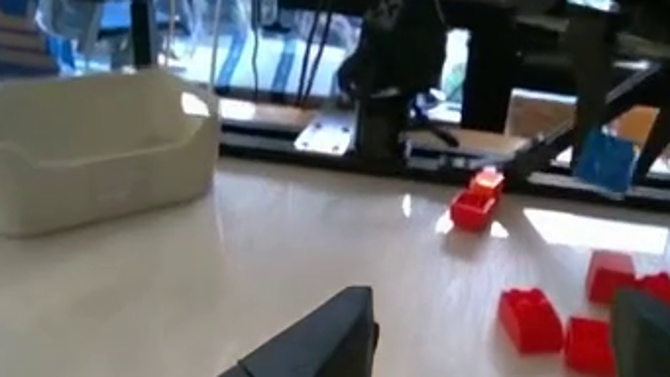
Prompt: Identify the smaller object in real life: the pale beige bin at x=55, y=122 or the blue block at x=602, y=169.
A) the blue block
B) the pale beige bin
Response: A

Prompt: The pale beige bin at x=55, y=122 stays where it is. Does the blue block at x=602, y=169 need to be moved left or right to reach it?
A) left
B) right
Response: A

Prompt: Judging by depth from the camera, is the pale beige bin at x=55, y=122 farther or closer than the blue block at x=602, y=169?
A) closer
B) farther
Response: B

